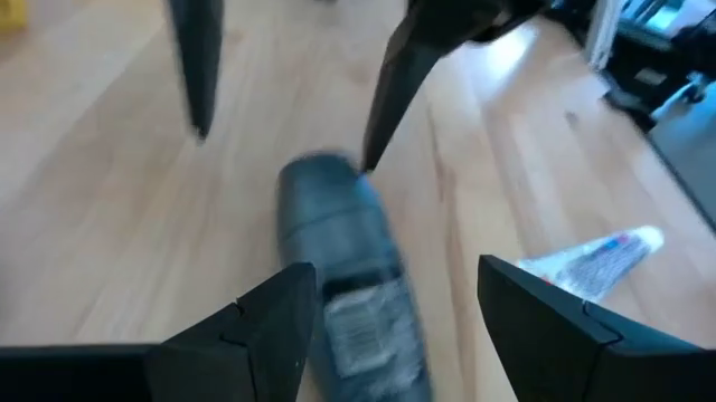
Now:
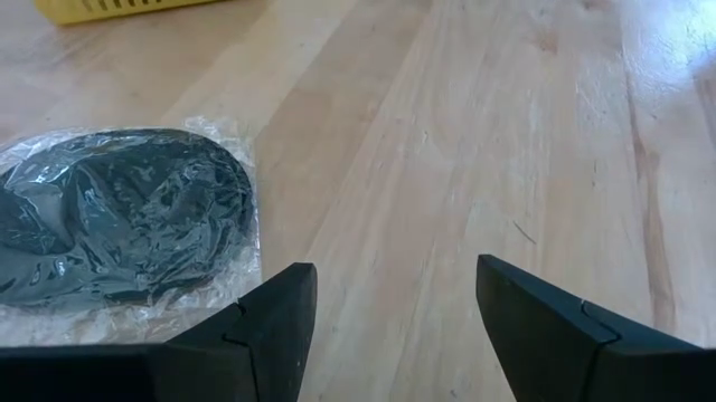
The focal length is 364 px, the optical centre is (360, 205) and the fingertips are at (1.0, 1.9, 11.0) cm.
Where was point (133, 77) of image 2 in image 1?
out of view
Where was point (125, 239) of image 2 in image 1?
out of view
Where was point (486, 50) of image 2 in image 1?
[299, 86]
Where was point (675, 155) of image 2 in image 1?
[469, 177]
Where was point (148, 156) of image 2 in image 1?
out of view
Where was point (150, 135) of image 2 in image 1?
out of view
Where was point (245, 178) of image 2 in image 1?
out of view
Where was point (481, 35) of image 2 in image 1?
[294, 71]
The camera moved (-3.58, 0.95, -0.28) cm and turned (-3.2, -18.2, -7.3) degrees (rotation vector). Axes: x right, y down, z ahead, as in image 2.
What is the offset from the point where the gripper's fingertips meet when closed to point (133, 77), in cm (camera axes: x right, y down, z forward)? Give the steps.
Match in image 1: out of view, so can't triangulate
Estimated depth: about 18.9 cm
Right of the camera: about -12.0 cm
Down from the camera: about -6.8 cm
Offset = (right, down, depth) - fingertips = (-12.0, -6.8, 18.9) - (1.0, 1.9, 11.0) = (-13.0, -8.7, 7.9) cm
Between the fingers? no
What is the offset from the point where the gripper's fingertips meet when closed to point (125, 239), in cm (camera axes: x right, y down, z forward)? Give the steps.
Match in image 1: out of view, so can't triangulate
Estimated depth: about 13.2 cm
Right of the camera = (x - centre x) * depth / focal length = (125 - 360) * 13.2 / 364 = -8.5 cm
Down from the camera = (y - centre y) * depth / focal length = (239 - 205) * 13.2 / 364 = 1.2 cm
Offset = (right, down, depth) - fingertips = (-8.5, 1.2, 13.2) - (1.0, 1.9, 11.0) = (-9.5, -0.7, 2.2) cm
Between the fingers? no
